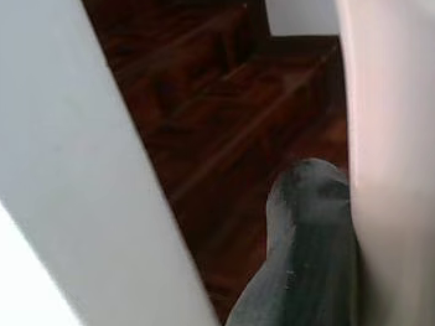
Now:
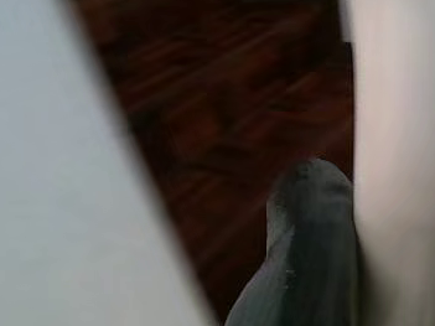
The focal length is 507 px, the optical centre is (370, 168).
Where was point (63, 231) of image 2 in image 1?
[71, 129]
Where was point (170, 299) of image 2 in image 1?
[145, 195]
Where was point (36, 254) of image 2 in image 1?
[54, 142]
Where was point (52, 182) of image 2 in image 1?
[63, 92]
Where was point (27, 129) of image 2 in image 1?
[47, 52]
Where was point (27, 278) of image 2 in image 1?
[49, 158]
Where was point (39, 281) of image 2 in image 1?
[56, 162]
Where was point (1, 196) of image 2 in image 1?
[32, 97]
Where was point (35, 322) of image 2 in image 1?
[55, 192]
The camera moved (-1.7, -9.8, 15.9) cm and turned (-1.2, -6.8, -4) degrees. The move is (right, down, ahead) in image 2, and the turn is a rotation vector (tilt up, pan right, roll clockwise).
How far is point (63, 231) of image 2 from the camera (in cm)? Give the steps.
In image 1: (71, 129)
Lens distortion: small
With the camera's turn undone = (71, 129) rotated by (1.2, 6.8, 4) degrees = (150, 103)
Parallax in y = 103 − 231 = -128 px
Pixels from centre = 103 − 168 = -65 px
Depth = (focal length × move down − pixels from centre × move ahead) ÷ parallax = (507 × (-9.8) − (-65) × 15.9) ÷ (-128) = (-4968.6 − (-1033.5)) ÷ (-128) = -3935.1 ÷ (-128) = 30.7 cm
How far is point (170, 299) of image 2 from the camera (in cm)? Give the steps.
In image 1: (145, 195)
Lens distortion: small
With the camera's turn undone = (145, 195) rotated by (1.2, 6.8, 4) degrees = (213, 170)
Parallax in y = 170 − 299 = -129 px
Pixels from centre = 170 − 168 = 2 px
Depth = (focal length × move down − pixels from centre × move ahead) ÷ parallax = (507 × (-9.8) − 2 × 15.9) ÷ (-129) = (-4968.6 − 31.8) ÷ (-129) = -5000.4 ÷ (-129) = 38.8 cm
